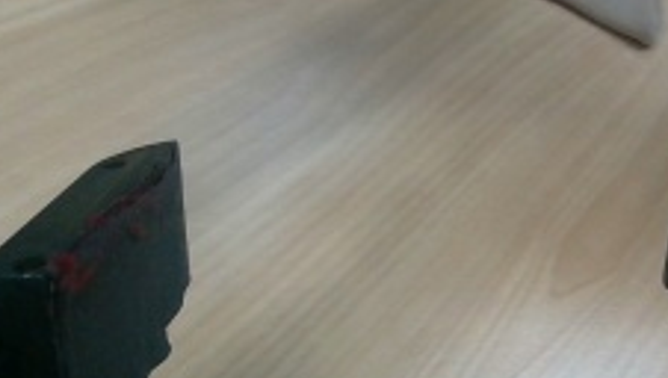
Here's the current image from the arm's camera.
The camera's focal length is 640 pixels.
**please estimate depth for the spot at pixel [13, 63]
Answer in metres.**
0.234 metres

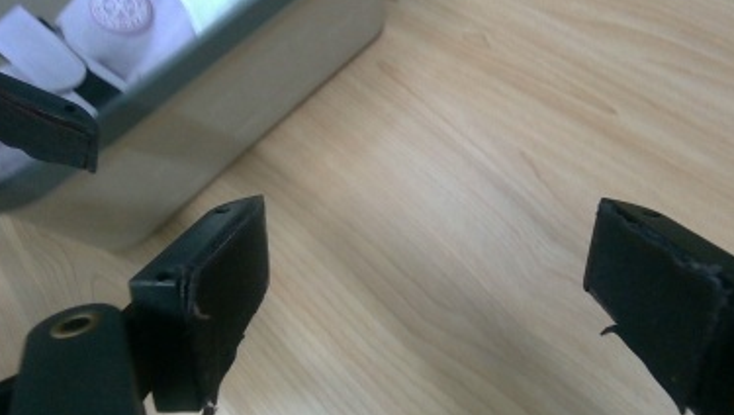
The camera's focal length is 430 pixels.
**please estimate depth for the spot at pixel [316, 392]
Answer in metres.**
0.206 metres

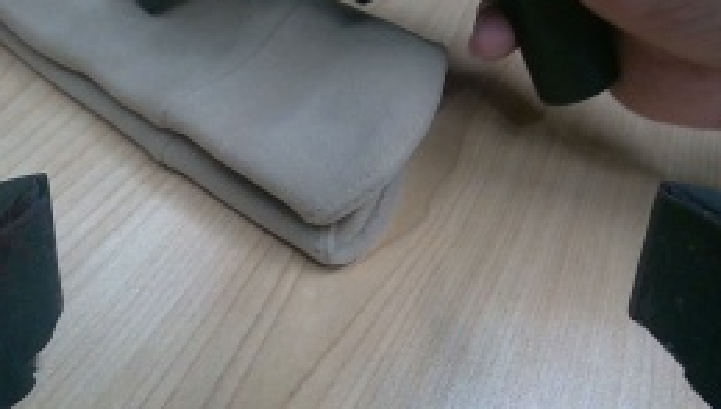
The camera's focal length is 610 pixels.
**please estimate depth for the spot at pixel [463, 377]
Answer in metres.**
0.148 metres

